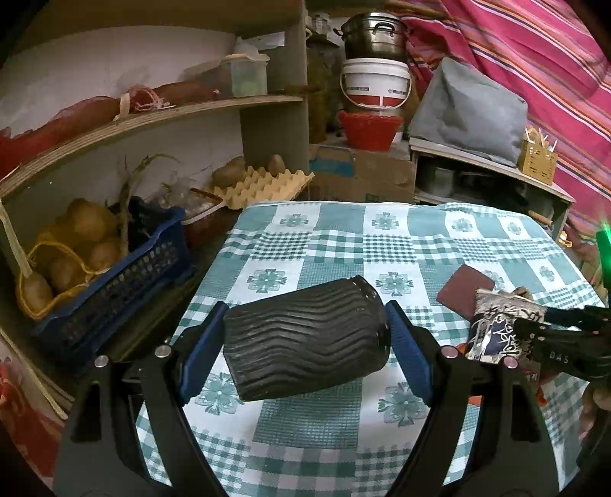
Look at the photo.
Give the depth of pixel (147, 348) relative to the camera.
a. 11.4 inches b. 26.3 inches c. 39.8 inches d. 17.3 inches
=> a
Please give distance of pixel (259, 393) from pixel (253, 325).
a. 1.9 inches b. 1.2 inches c. 2.9 inches
=> b
Is distance camera to pixel (253, 325) smaller than 2 inches?
a. No b. Yes
=> a
Depth reading at pixel (358, 256)?
a. 12.6 inches b. 18.2 inches
=> a
From the camera's viewpoint, is pixel (465, 143) closer in than pixel (192, 149)?
a. No b. Yes
=> a
What's the camera's distance to pixel (259, 393)?
a. 1.3 inches b. 3.3 inches c. 2.0 inches
=> b
